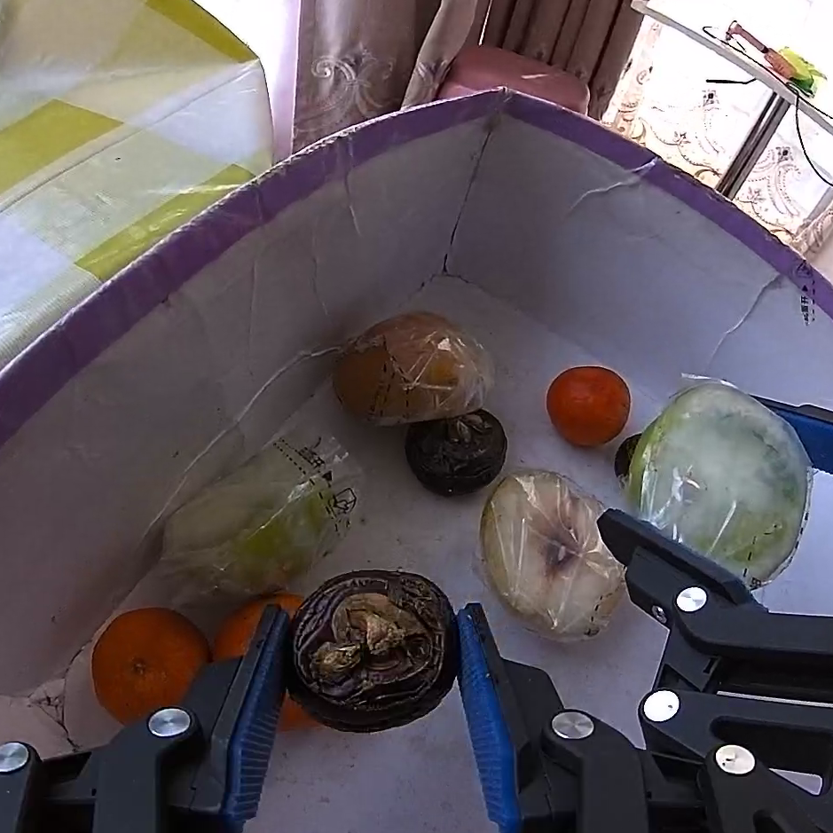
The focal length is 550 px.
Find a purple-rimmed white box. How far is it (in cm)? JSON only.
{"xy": [161, 269], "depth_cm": 11.4}
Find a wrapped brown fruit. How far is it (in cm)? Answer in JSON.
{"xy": [413, 378], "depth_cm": 19.6}
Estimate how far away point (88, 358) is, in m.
0.107
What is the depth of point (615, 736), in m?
0.072
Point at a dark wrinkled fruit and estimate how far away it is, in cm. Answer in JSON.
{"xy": [372, 649], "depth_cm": 10.6}
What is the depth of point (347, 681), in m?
0.105
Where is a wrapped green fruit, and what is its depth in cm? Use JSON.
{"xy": [260, 519], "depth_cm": 15.2}
